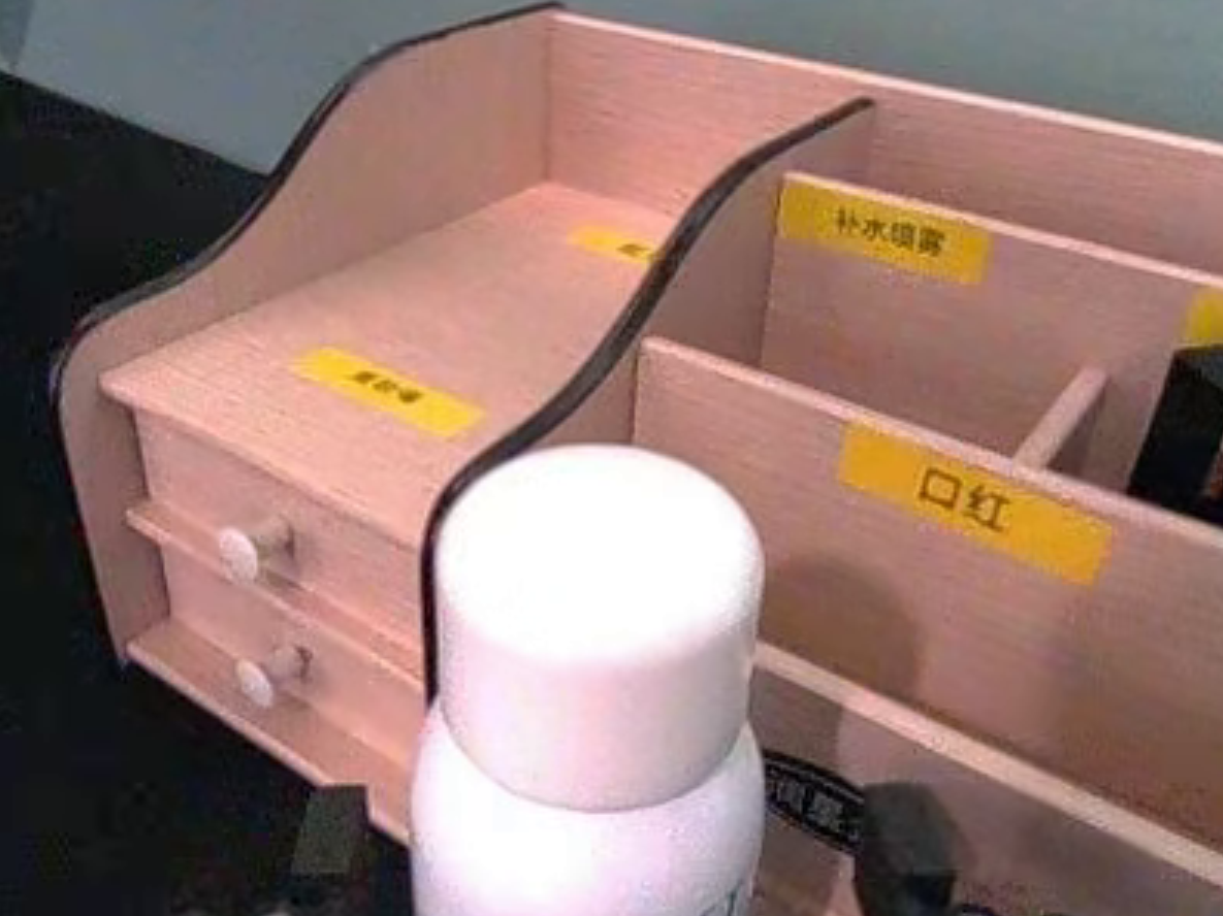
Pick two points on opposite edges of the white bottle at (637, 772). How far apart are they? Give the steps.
Actual size: about 4.0 cm
Edges: (416, 772), (760, 772)
Apparent size = 760 - 416 = 344 px
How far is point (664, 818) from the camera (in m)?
0.132
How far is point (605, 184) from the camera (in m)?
0.385
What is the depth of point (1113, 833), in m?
0.168
